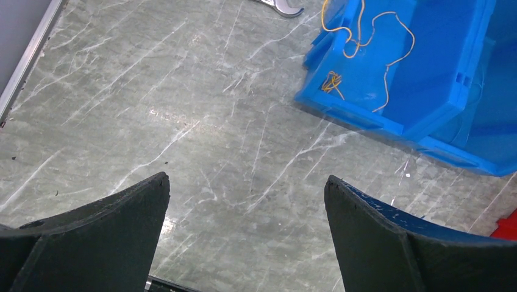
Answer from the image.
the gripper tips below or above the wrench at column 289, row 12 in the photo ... below
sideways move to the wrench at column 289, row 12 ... right by 5 cm
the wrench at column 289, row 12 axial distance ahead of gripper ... 29 cm
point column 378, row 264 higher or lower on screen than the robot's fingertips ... lower
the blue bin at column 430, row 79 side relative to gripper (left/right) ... right
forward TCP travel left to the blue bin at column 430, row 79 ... 18 cm
